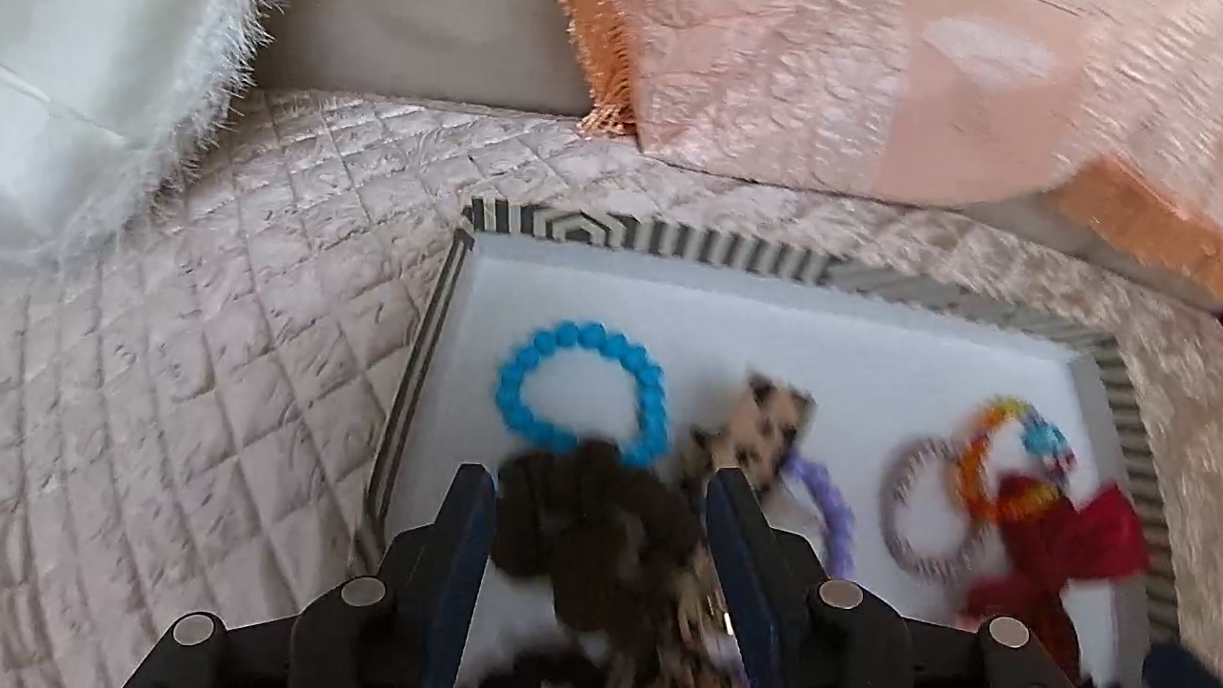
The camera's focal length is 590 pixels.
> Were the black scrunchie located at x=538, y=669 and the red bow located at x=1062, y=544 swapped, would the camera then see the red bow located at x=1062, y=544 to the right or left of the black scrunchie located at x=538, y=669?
Left.
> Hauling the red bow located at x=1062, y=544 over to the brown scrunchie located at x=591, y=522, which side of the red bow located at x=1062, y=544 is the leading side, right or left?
Left.
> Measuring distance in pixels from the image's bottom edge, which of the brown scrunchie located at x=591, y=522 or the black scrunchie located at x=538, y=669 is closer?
The black scrunchie.
